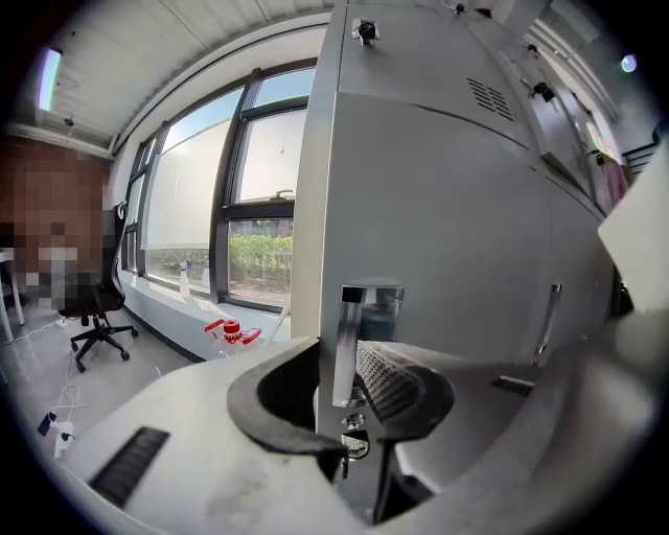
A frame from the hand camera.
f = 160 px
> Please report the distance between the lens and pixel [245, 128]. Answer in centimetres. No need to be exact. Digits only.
94
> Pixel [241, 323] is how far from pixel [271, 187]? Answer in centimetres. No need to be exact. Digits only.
88
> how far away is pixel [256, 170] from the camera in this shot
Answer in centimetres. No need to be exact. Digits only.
97
